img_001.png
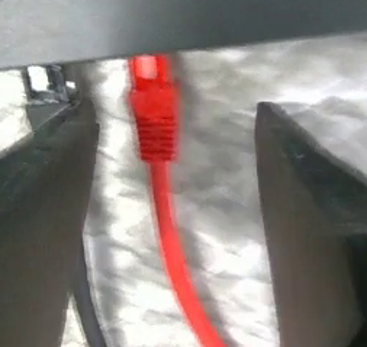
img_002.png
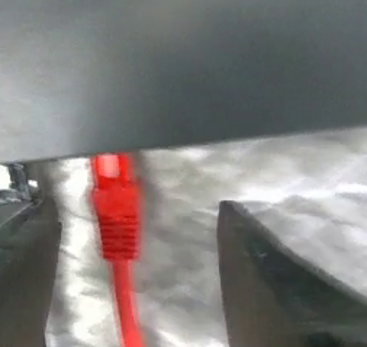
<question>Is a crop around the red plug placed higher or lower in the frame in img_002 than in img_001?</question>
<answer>Lower.</answer>
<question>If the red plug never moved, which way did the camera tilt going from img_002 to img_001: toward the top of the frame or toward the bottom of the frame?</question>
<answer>Toward the bottom of the frame.</answer>
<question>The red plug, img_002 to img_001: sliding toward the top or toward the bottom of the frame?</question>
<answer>Toward the top.</answer>
